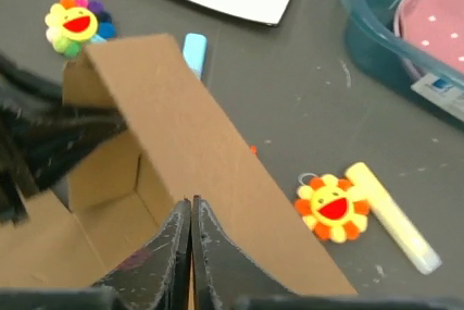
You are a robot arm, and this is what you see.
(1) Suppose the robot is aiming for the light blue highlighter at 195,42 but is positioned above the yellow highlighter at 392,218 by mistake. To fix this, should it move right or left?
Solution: Left.
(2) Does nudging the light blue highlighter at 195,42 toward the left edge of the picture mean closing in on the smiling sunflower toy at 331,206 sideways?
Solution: No.
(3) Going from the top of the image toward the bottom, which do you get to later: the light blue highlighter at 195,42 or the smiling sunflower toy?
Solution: The smiling sunflower toy.
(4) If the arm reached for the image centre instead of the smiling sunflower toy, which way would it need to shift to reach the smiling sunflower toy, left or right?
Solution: Right.
